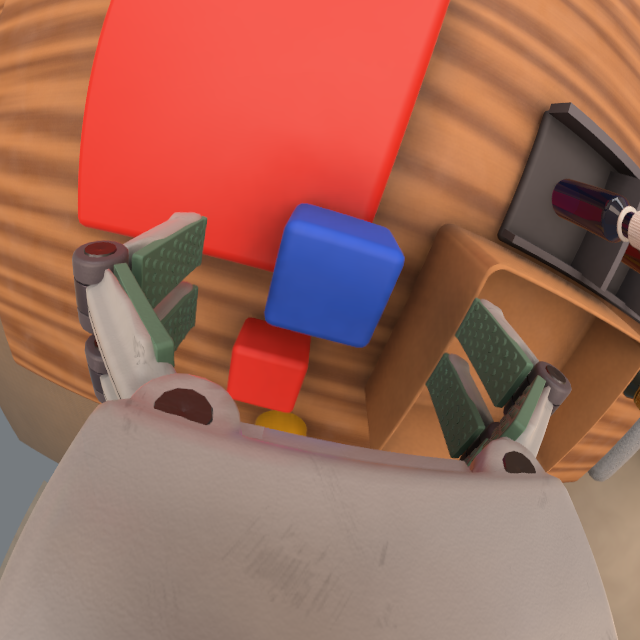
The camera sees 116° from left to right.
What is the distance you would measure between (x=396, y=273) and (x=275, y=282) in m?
0.059

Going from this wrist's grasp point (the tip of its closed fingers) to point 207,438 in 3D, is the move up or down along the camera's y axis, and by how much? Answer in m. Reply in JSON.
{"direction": "down", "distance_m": 0.018}

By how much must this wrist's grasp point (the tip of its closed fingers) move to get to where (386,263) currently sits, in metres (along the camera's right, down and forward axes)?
(0.026, -0.022, 0.014)

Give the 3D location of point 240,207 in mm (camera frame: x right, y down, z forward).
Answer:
(-49, -69, 180)

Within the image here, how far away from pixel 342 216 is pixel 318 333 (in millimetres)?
66

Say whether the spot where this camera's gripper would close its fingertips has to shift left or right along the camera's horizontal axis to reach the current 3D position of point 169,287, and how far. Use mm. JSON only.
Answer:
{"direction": "left", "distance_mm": 53}

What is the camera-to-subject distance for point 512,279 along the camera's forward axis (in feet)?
0.777

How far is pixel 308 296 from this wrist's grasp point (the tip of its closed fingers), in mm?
29

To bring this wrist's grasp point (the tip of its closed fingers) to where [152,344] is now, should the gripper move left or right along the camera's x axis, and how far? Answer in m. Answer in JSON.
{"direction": "left", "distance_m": 0.033}

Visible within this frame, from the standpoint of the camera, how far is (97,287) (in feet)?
0.202

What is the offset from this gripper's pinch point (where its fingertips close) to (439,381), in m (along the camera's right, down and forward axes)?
(0.050, 0.032, 0.006)

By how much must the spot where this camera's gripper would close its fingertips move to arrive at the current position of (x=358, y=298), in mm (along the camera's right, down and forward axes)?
(14, -7, 25)

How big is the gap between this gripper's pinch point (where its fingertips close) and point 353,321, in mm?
35

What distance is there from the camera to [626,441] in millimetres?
978

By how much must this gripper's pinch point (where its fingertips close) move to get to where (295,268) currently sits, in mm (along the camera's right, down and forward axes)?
(-16, -20, 18)

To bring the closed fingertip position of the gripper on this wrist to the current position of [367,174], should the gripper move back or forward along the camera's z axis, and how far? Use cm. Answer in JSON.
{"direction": "forward", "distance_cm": 3.8}

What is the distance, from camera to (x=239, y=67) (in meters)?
0.134

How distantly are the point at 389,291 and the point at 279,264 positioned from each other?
55mm

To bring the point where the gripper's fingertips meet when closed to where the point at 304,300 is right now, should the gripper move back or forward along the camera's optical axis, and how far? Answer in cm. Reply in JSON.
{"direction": "forward", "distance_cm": 2.7}

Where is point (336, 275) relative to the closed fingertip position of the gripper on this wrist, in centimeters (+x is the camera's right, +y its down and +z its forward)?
(0.3, -1.7, 1.9)
